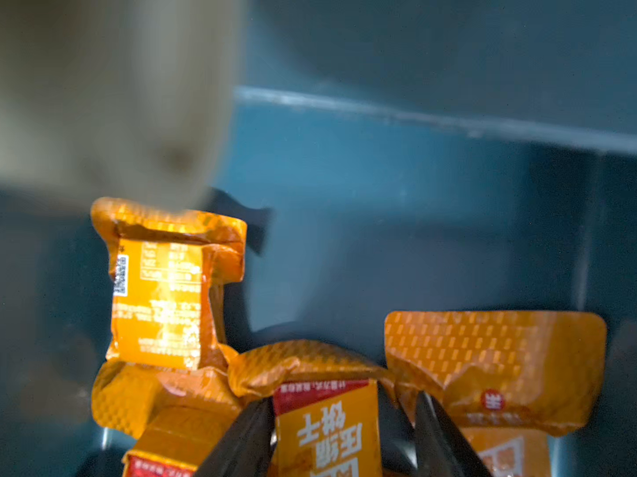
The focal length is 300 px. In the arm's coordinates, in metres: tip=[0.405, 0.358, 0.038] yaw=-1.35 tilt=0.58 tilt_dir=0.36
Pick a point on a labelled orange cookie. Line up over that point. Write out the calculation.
Labelled orange cookie: at (329, 449)
Where the gripper would land: (340, 424)
Error right in the picture ≈ -0.003 m
Error up in the picture ≈ -0.005 m
Picture right, in the arm's axes = (cos(yaw), sin(yaw)) = (cos(-1.35), sin(-1.35)) = (0.219, -0.976)
Picture up, in the arm's axes = (-sin(yaw), cos(yaw)) = (0.976, 0.219)
Move = error right · picture right + error up · picture up = -0.003 · (0.219, -0.976) + (-0.005) · (0.976, 0.219) = (-0.006, 0.002) m
New position = tip + move = (0.405, 0.358) + (-0.006, 0.002) = (0.399, 0.360) m
Distance to move = √((-0.006)² + 0.002²) = 0.006 m
Lined up before the move (within 0.02 m)? 0.006 < 0.02, so yes
